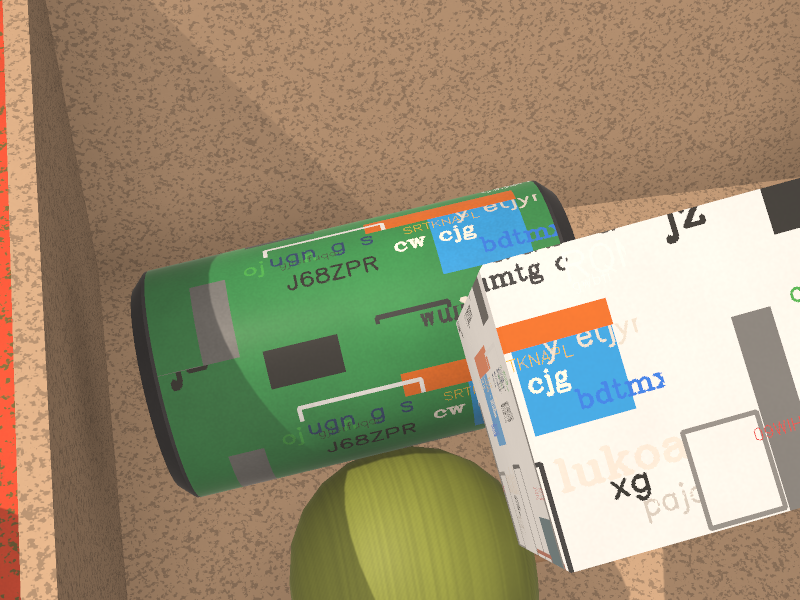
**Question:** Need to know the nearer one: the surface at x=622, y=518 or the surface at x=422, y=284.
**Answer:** The surface at x=622, y=518.

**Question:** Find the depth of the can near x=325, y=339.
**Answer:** 37.4 centimeters.

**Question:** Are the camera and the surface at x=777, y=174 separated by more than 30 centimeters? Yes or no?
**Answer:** Yes.

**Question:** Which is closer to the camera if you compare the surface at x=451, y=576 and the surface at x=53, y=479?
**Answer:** The surface at x=53, y=479.

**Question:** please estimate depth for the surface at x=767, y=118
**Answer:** 55.6 centimeters.

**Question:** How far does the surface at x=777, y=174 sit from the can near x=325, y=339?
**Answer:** 27.8 centimeters.

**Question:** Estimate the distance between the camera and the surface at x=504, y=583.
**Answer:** 37.9 centimeters.

